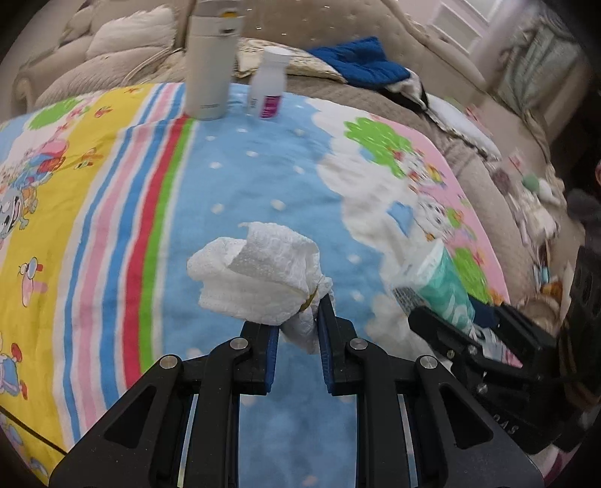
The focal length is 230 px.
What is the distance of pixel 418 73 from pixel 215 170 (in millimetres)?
1723

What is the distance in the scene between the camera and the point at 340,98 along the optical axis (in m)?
0.777

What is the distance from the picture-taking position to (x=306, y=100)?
34.9cm

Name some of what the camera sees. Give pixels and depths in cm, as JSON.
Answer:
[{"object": "cartoon blanket", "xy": [233, 176], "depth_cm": 20.8}, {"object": "crumpled tissue", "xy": [263, 279], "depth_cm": 8.4}]

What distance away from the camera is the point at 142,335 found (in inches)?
4.82

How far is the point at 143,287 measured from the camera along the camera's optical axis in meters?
0.137

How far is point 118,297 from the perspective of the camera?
127mm

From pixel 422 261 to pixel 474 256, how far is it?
233 millimetres

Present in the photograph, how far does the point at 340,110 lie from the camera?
0.365 m

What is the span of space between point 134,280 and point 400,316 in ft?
0.725

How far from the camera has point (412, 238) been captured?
24.1cm

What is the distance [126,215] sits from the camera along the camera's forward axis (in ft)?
0.517

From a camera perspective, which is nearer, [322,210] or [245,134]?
[322,210]

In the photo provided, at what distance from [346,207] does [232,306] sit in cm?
17.5

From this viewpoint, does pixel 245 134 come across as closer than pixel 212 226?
No

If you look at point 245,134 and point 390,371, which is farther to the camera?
point 245,134

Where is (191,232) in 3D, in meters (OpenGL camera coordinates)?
(-0.083, 0.010, -0.169)

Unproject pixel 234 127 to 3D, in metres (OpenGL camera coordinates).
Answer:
(-0.077, 0.145, -0.251)
